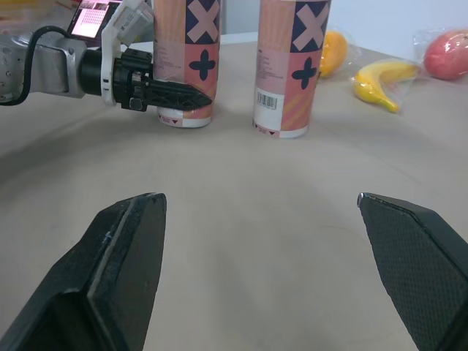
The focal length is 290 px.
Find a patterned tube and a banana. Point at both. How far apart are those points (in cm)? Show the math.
Patterned tube: at (293, 25), depth: about 25.8 cm
Banana: at (387, 72), depth: about 45.2 cm
Offset across the image: about 18.8 cm
Depth offset = 45.2 - 25.8 = 19.4 cm
Straight-line distance = sqrt(offset across the image^2 + depth offset^2) = sqrt(18.8^2 + 19.4^2) = 27.0 cm
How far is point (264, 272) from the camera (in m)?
0.179
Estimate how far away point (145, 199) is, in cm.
8.2
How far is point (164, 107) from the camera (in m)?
0.314
